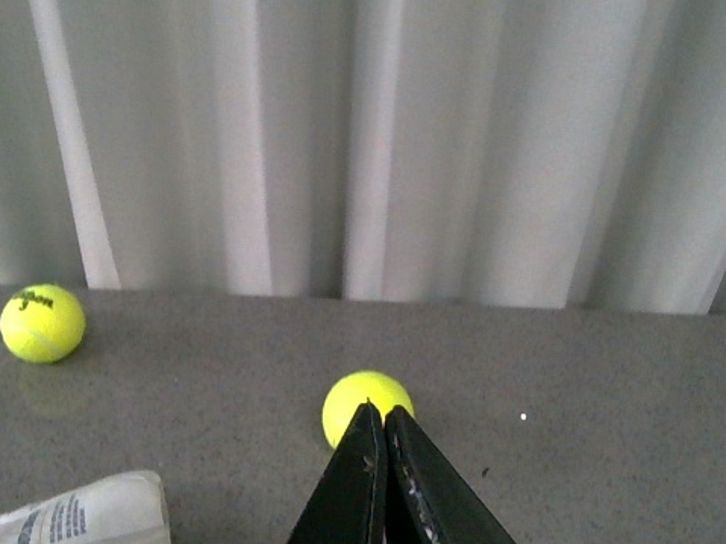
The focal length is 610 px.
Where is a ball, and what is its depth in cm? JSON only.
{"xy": [43, 320], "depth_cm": 51.1}
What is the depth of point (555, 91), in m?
0.533
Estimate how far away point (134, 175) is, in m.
0.590
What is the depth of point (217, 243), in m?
0.649
